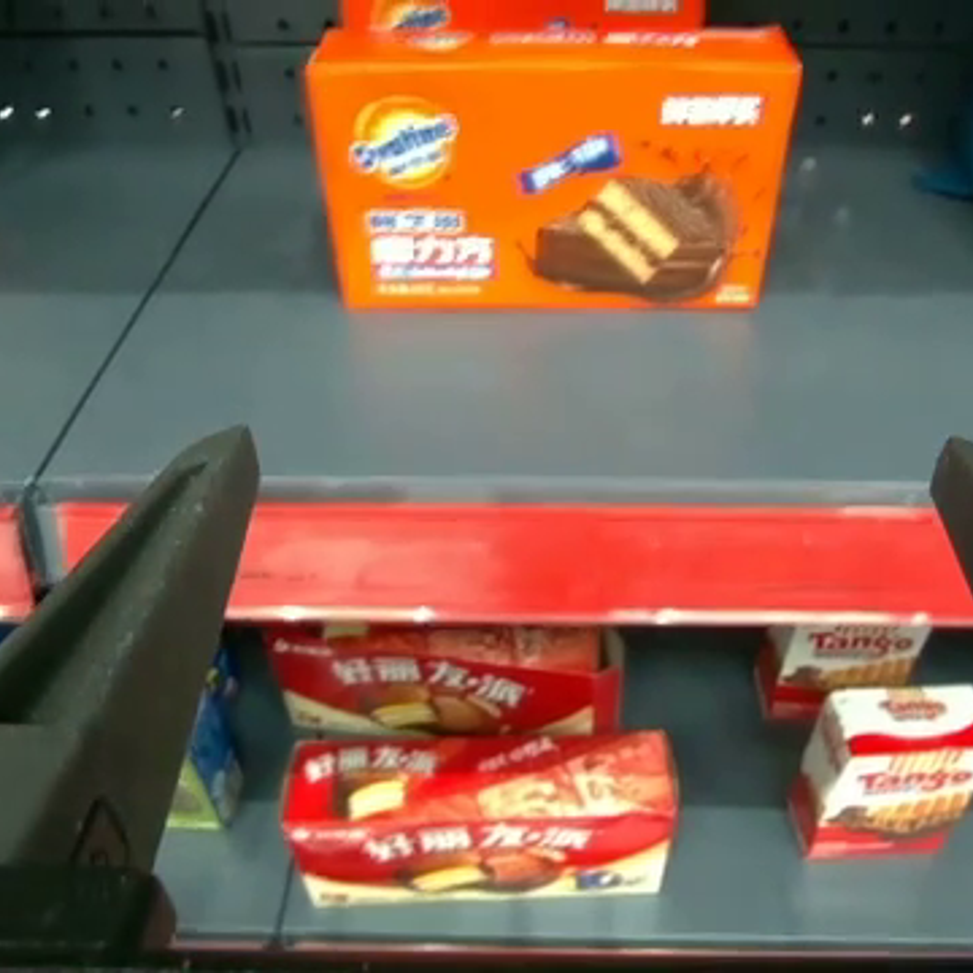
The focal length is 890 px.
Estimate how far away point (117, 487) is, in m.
0.30
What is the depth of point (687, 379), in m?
0.34
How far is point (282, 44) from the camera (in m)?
0.48
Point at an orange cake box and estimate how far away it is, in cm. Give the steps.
Location: (552, 163)
Edge pixels: (320, 167), (782, 167)
Span in pixels = 782 - 320 = 462 px
Actual span ≈ 18.0 cm
Depth = focal length · actual span / span in pixels = 890 · 18.0 / 462 = 34.7 cm
